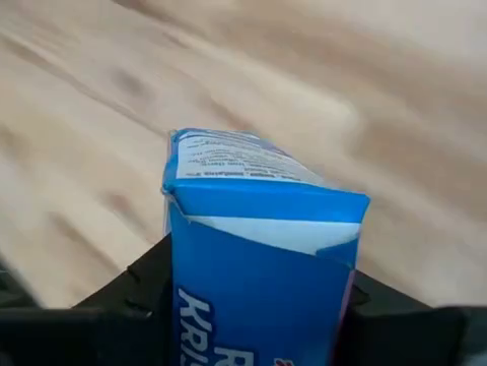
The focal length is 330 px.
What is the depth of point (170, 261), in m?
0.077
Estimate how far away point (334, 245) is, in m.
0.061
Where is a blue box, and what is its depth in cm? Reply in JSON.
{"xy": [263, 225], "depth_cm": 6.1}
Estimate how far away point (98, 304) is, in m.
0.058
